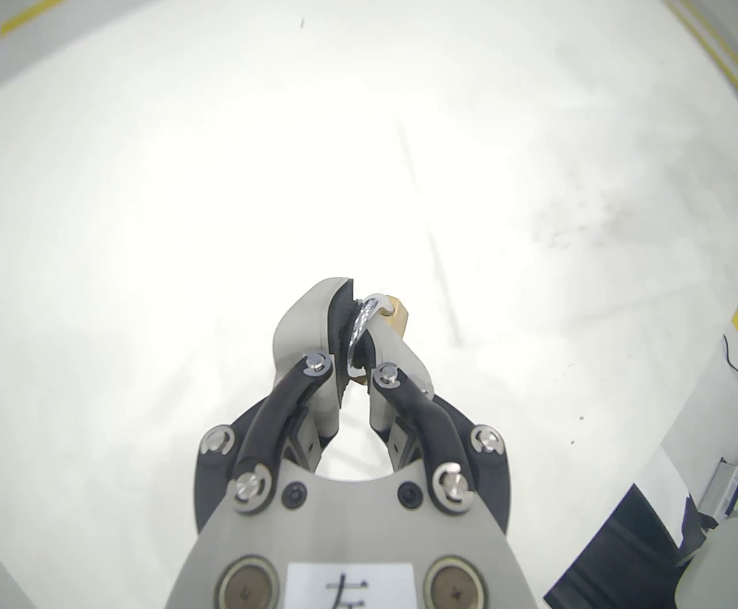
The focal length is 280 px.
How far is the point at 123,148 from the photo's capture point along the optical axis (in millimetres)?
189

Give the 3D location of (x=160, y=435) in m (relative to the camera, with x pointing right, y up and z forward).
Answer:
(-0.128, -0.084, 0.170)

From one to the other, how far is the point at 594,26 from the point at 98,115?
0.526m

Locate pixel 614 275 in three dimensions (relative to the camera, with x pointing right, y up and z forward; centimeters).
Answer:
(23.1, 2.6, 23.7)

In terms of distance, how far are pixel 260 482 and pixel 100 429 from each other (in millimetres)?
183

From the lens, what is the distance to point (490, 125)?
0.773 feet

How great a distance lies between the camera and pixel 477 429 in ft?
0.256

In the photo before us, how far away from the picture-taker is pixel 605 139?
0.257 metres

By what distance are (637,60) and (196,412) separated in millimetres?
597

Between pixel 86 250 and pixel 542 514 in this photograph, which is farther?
pixel 542 514

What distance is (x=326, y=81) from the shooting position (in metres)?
0.219

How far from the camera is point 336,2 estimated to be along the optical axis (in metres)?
0.232

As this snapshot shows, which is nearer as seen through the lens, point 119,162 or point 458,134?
point 119,162

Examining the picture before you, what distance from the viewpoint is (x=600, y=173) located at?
24.8 centimetres

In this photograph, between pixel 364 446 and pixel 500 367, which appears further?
pixel 500 367

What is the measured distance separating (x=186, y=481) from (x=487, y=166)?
32.4 centimetres

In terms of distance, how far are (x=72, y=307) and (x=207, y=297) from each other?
88 mm

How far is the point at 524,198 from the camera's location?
230mm

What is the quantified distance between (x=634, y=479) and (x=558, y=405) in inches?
4.40

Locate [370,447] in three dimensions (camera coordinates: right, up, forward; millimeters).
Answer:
(8, -99, 190)

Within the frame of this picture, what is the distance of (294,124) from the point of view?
210 mm
